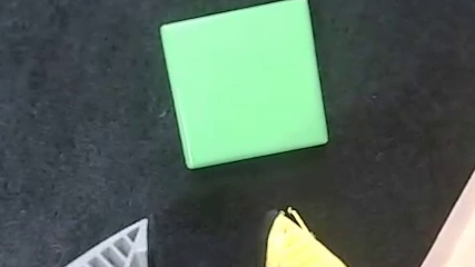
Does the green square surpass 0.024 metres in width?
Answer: yes
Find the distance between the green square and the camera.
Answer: about 0.120 metres
